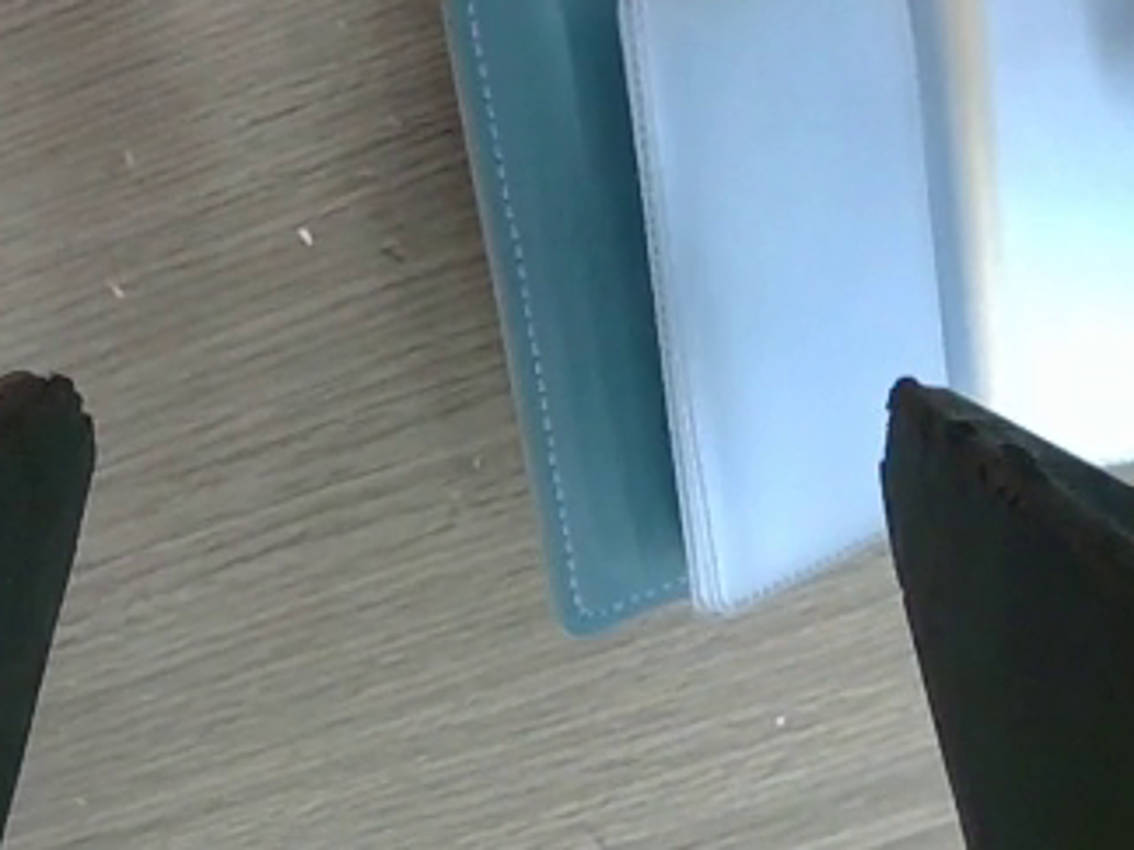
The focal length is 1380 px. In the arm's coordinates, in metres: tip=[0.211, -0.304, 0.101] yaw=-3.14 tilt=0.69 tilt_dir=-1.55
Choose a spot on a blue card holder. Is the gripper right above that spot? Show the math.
Blue card holder: at (533, 29)
Where the gripper would land: (488, 308)
Gap right in the image: about 0.006 m
Gap up in the image: about 0.041 m
Image right, in the arm's axes = (cos(yaw), sin(yaw)) = (cos(-3.14), sin(-3.14)) = (-1.000, -0.002)
Image up, in the arm's axes = (-sin(yaw), cos(yaw)) = (0.002, -1.000)
Move = gap right * image right + gap up * image up = 0.006 * (-1.000, -0.002) + 0.041 * (0.002, -1.000) = (-0.006, -0.041) m
New position = tip + move = (0.211, -0.304) + (-0.006, -0.041) = (0.205, -0.345) m
Distance to move = sqrt((-0.006)^2 + (-0.041)^2) = 0.041 m
Lined up (within 0.02 m)? 0.041 >= 0.02, so no
